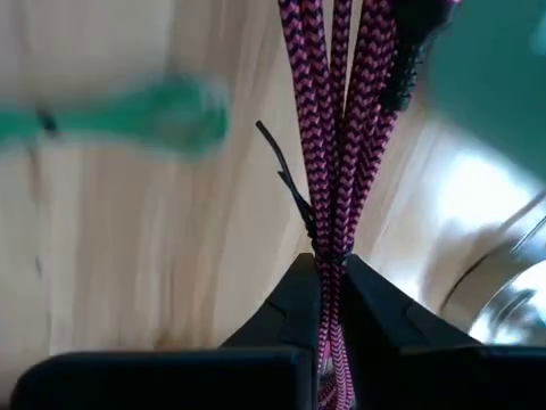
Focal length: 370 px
Prompt: What's the straight distance from the teal bin at pixel (542, 103) over to the point at (539, 288)?
A: 9.4 inches
B: 29.6 inches
C: 16.7 inches
Response: A

Prompt: Looking at this photo, what's the depth of the teal bin at pixel (542, 103)?
A: 34.8 inches
B: 18.5 inches
C: 5.3 inches
D: 9.9 inches
Response: C

Prompt: Estimate the distance between the camera and the point at (142, 220).
A: 17.0 inches
B: 8.4 inches
C: 34.3 inches
D: 69.1 inches
Response: B

Prompt: Estimate depth: the point at (345, 130).
A: 3.1 inches
B: 13.5 inches
C: 28.1 inches
D: 6.5 inches
Response: A

Prompt: Which is closest to the camera between the point at (116, 243) and the point at (274, 263)?
A: the point at (274, 263)
B: the point at (116, 243)
Response: B

Prompt: Please report the distance between the lens and the point at (457, 181).
A: 10.8 inches
B: 18.7 inches
C: 6.2 inches
D: 3.6 inches
Response: A

Prompt: Along the viewing direction, how far away is the point at (539, 288)?
A: 11.9 inches
B: 18.0 inches
C: 7.9 inches
Response: A

Prompt: Say the depth of the point at (380, 248).
A: 11.2 inches
B: 3.1 inches
C: 21.4 inches
D: 5.9 inches
Response: A

